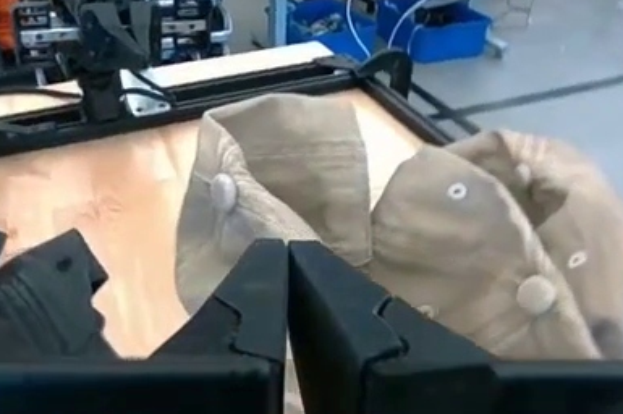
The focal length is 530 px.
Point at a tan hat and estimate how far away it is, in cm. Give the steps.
Location: (461, 262)
Endpoints: (383, 197), (584, 322)
Apparent size = √((584 − 383)² + (322 − 197)²) = 237 px
True size ≈ 11.5 cm
Depth = focal length × true size / apparent size = 530 × 11.5 / 237 = 25.7 cm
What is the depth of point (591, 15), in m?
3.53
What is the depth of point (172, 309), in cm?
44.8
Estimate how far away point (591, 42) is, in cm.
315.0
